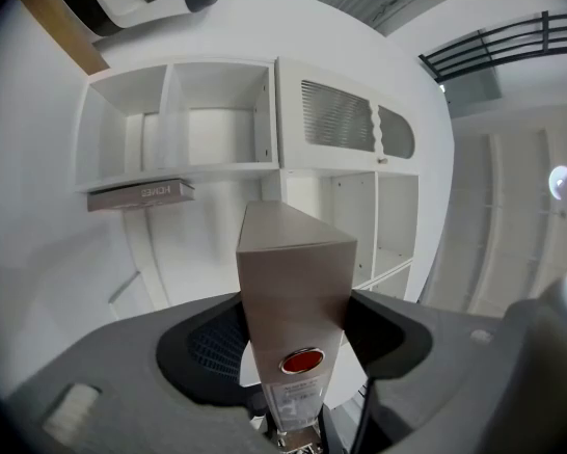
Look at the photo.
Question: What's the camera depth reading for the spot at [240, 201]?
Answer: Roughly 569 mm.

Question: Tell me the distance from the viewpoint to the spot at [405, 279].
Answer: Roughly 657 mm.

Question: Estimate how far from the lens the spot at [293, 303] is.
Answer: Roughly 79 mm.

